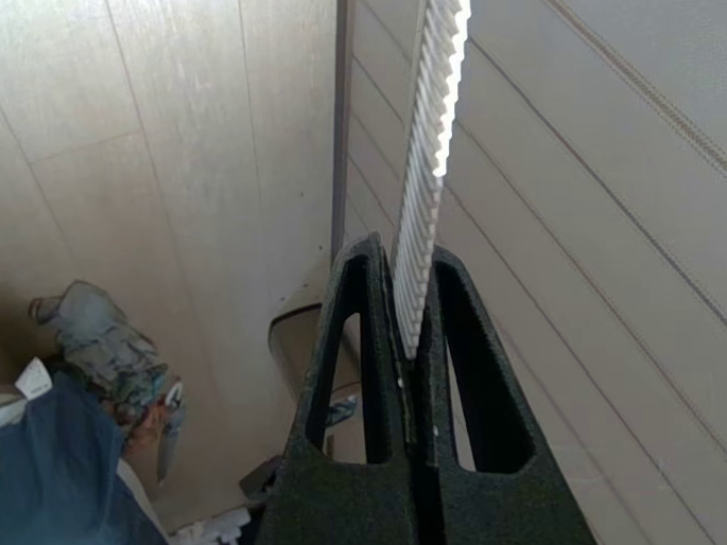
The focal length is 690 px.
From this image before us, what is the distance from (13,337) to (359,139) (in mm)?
810

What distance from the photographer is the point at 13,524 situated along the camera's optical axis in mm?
949

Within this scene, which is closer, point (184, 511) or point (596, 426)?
point (596, 426)

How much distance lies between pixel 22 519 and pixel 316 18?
90.4 cm

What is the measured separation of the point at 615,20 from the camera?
2.047 ft

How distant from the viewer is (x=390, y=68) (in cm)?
106.1

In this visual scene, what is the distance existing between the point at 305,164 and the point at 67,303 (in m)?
0.557

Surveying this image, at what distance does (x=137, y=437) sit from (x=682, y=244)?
1.491 meters

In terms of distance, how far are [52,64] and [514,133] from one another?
680mm

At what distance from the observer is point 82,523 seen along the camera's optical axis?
0.987 meters

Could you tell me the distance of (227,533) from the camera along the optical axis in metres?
2.504

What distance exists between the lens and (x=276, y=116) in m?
1.271

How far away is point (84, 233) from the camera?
49.83 inches

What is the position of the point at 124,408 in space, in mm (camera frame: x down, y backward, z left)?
(332, -1642, 582)

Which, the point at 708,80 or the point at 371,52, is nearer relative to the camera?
the point at 708,80

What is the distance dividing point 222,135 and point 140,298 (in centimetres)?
43.9

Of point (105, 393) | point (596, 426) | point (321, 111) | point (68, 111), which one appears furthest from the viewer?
point (105, 393)

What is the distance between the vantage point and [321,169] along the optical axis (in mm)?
1430

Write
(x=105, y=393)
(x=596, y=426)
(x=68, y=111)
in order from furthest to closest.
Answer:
(x=105, y=393) → (x=68, y=111) → (x=596, y=426)

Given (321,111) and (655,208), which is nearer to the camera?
(655,208)

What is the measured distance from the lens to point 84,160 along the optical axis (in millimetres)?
1150

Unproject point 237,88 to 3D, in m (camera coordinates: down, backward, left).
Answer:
(-0.319, -1.187, 0.220)

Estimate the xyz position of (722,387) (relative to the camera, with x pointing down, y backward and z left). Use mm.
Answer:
(110, -659, -340)
